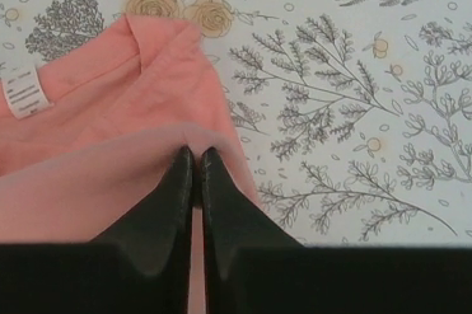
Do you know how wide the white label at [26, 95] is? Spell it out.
twenty-five millimetres

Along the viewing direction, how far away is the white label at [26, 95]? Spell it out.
three hundred thirty-three millimetres

